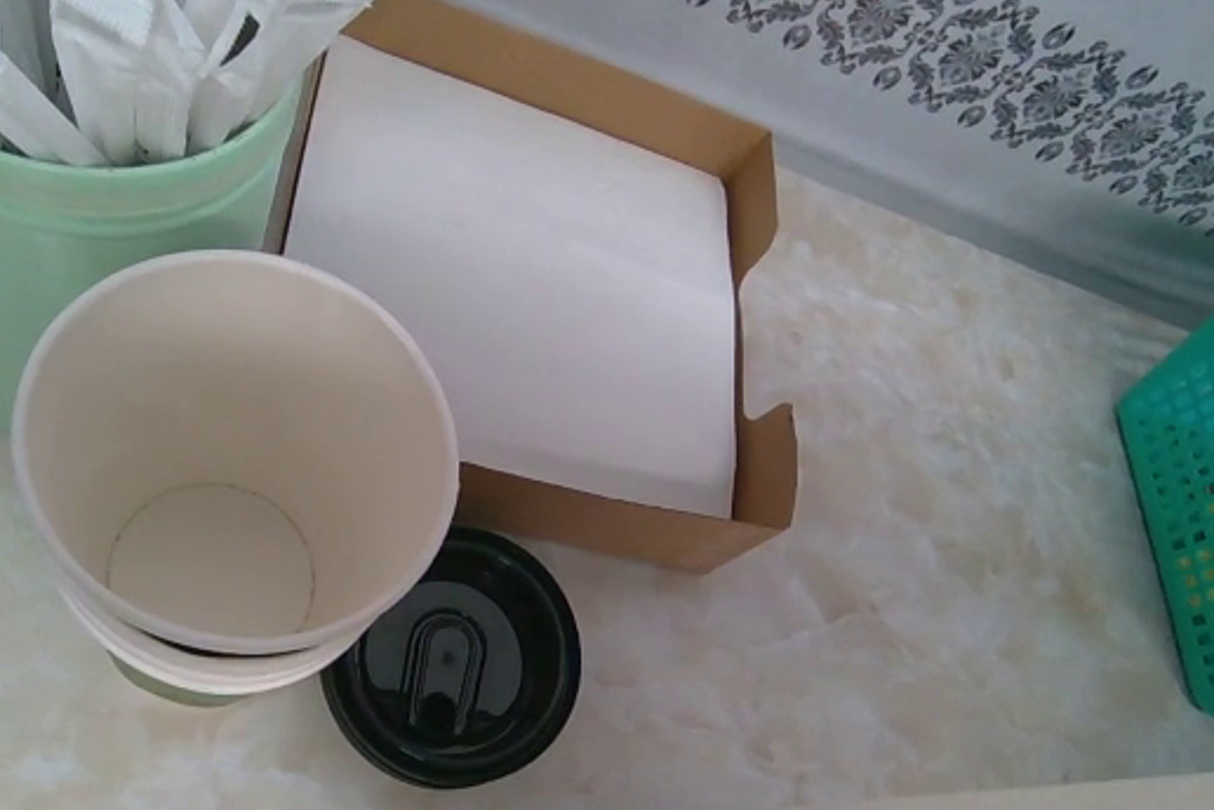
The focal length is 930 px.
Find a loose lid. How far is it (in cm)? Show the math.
Position in the image: (450, 660)
Edge pixels: (382, 769), (552, 580)
Size in pixels = sqrt((552 - 382)^2 + (769 - 580)^2) = 254 px
True size: about 9.0 cm
Distance = focal length * true size / size in pixels = 930 * 9.0 / 254 = 33.0 cm
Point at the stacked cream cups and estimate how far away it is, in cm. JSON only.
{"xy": [238, 455], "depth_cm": 26.9}
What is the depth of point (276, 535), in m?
0.290
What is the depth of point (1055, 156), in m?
0.543
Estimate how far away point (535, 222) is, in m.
0.405
